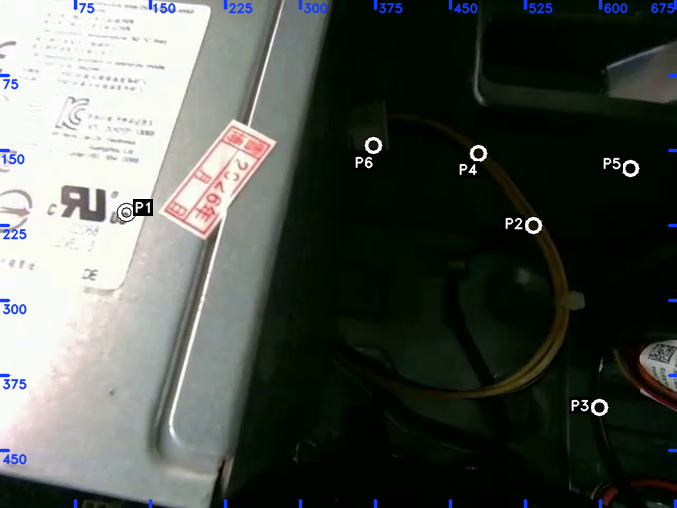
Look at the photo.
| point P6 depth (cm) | 13.0 |
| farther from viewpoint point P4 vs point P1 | point P4 |
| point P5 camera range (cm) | 13.4 |
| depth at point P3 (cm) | 12.5 |
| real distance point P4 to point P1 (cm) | 10.4 |
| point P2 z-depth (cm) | 12.2 |
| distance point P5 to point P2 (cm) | 4.4 |
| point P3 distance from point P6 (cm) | 10.5 |
